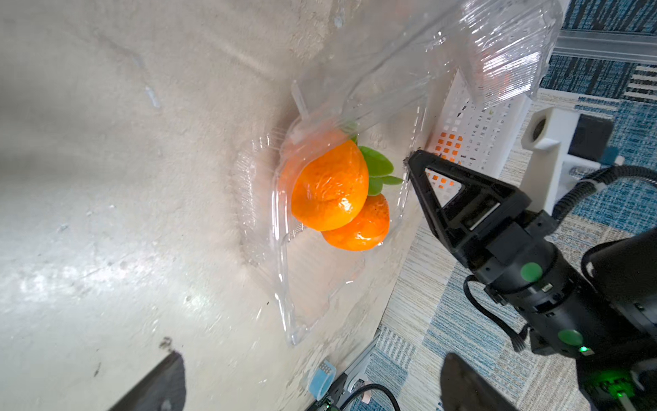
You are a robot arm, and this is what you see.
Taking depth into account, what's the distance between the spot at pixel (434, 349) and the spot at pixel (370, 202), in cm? 66.3 cm
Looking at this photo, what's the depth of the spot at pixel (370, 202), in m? 0.200 m
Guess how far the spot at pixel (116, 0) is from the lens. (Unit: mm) 92 mm
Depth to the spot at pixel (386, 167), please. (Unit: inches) 8.1 in
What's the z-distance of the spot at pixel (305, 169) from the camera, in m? 0.172 m
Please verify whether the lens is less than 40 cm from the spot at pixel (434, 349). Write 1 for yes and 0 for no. 0
